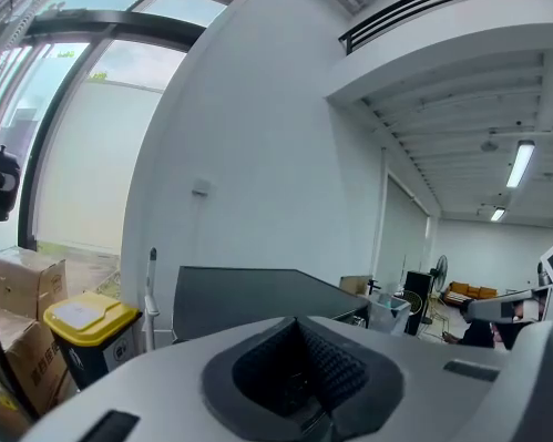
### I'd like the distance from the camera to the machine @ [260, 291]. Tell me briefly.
The machine @ [260, 291] sits 50cm from the camera.

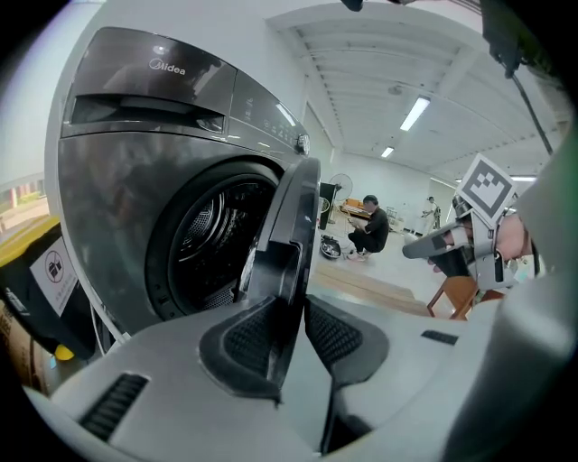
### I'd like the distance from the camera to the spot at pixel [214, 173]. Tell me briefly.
The spot at pixel [214, 173] sits 18cm from the camera.

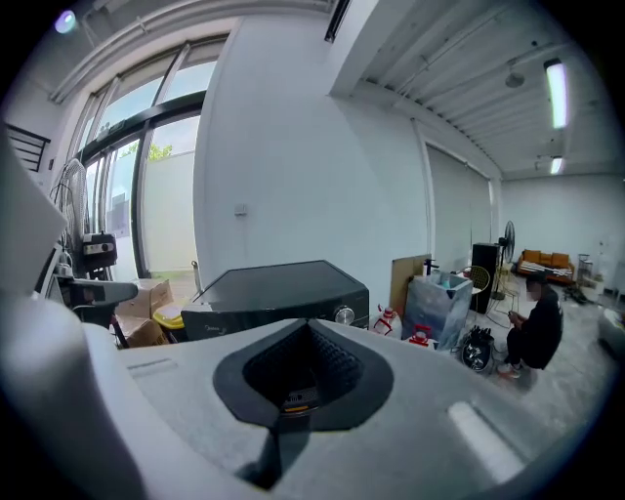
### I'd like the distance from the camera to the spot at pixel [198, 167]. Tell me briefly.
The spot at pixel [198, 167] sits 89cm from the camera.

